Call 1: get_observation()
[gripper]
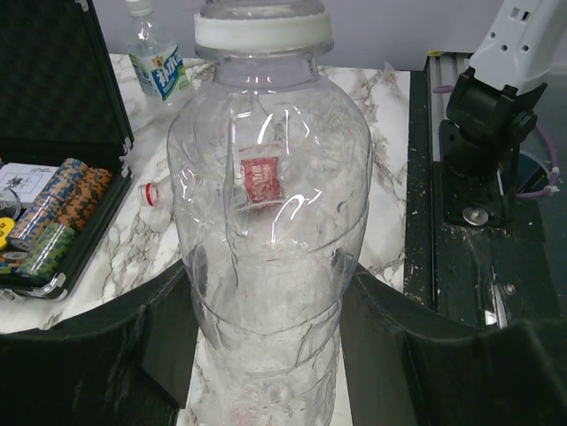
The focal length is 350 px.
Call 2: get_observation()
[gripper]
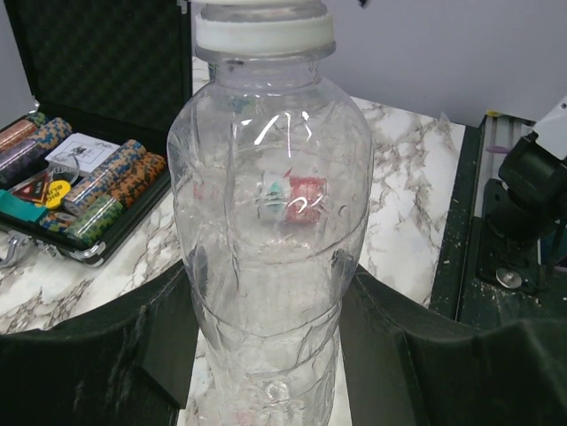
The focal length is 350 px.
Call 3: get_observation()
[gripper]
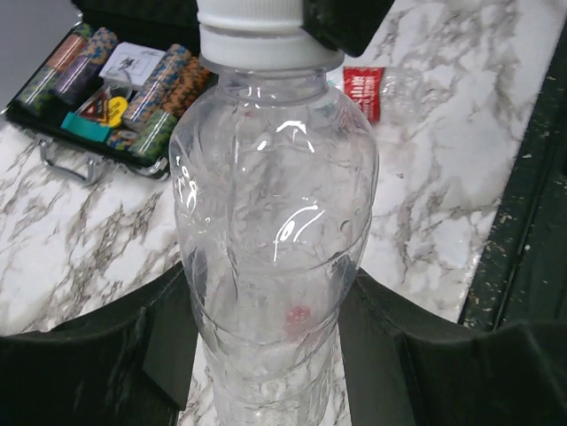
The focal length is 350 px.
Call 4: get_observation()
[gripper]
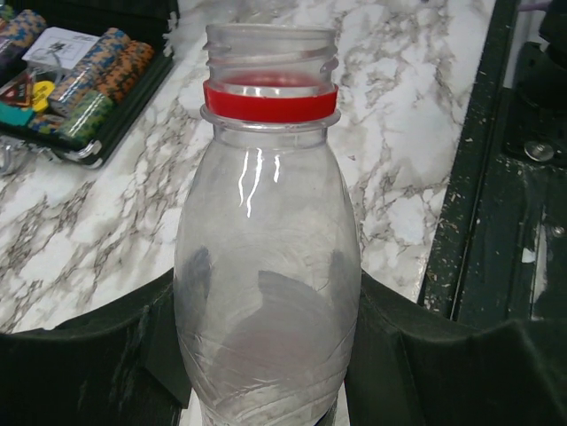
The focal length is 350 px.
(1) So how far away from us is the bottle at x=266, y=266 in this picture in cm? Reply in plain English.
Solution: 8.3 centimetres from the camera.
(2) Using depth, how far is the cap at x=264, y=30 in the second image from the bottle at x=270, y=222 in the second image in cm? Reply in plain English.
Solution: Looks like 3.9 centimetres.
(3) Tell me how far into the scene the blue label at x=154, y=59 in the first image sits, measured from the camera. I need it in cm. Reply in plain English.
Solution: Roughly 47.3 centimetres from the viewpoint.
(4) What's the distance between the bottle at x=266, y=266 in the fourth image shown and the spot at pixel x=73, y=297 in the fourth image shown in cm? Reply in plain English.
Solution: Looks like 33.5 centimetres.
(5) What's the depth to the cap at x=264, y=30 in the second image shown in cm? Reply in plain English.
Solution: 6.7 centimetres, roughly.
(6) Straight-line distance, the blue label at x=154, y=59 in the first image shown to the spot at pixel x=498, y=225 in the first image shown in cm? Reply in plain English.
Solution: roughly 49.9 centimetres
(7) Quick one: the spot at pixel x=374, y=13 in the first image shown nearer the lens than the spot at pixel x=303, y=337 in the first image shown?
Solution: No.
